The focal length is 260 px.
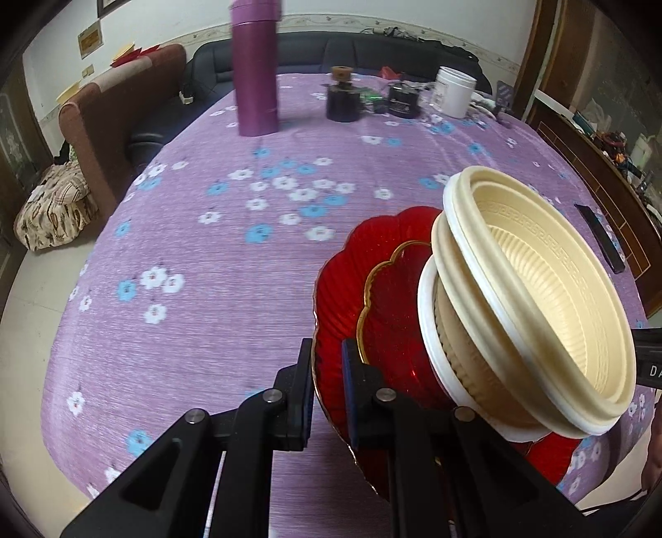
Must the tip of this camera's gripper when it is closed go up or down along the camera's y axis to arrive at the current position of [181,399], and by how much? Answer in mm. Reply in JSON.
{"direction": "down", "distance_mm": 48}

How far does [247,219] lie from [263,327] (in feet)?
0.36

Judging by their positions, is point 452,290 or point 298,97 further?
point 298,97

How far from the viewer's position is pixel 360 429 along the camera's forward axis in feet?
0.22

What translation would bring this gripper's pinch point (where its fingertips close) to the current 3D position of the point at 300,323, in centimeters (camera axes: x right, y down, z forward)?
(-2.1, -0.3, 4.7)

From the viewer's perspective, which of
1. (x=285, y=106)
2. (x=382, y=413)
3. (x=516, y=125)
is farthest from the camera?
(x=516, y=125)

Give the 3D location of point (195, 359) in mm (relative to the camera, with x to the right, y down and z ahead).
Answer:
(-94, 57, 155)

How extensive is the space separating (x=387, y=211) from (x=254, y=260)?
13.8 cm

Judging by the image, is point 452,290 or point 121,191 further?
point 121,191

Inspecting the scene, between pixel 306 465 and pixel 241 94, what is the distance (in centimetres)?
40.5

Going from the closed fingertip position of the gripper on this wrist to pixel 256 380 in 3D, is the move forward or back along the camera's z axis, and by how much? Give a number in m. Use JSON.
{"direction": "forward", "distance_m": 0.022}

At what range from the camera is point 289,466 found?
122 millimetres

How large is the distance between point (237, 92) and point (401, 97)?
0.28m

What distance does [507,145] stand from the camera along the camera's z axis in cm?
39.7

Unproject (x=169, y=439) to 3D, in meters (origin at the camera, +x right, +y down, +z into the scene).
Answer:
(-0.047, 0.047, 0.052)

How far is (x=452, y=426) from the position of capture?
6.0 cm

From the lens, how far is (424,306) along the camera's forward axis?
112 millimetres

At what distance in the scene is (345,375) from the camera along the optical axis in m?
0.09

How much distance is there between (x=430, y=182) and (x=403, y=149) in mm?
76

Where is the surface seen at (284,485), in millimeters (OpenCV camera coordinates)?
(-27, 125, 114)

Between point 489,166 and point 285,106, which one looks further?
point 285,106

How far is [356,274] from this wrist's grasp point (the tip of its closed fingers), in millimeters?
41

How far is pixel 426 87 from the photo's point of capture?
0.37m

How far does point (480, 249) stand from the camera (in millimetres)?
67

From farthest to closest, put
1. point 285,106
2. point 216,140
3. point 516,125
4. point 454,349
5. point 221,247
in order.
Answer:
point 516,125 > point 285,106 > point 216,140 > point 221,247 > point 454,349

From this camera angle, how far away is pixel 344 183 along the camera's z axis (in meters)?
0.26

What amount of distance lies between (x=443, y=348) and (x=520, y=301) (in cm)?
5.0
